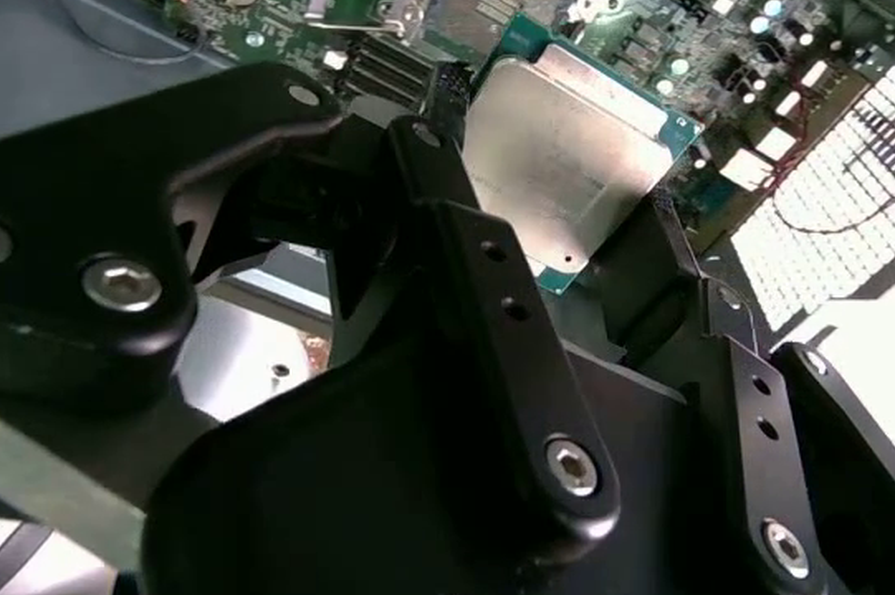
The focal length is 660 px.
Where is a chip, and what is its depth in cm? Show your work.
Pixel: (566, 159)
Edge pixels: (468, 112), (630, 211)
Size in the image = √((630 - 468)² + (211 - 112)²) = 190 px
Actual size ≈ 4.3 cm
Depth = focal length · actual size / size in the image = 660 · 4.3 / 190 = 14.9 cm
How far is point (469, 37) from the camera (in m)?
0.323
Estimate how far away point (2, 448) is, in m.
0.060
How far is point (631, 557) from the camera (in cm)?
7.1
